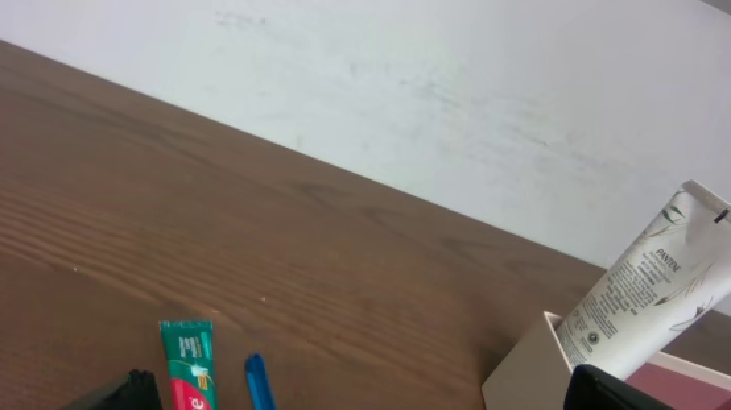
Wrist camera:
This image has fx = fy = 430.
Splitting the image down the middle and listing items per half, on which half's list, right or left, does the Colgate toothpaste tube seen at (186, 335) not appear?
right
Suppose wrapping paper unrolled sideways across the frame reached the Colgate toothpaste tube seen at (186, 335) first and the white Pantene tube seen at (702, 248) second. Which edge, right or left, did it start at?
left
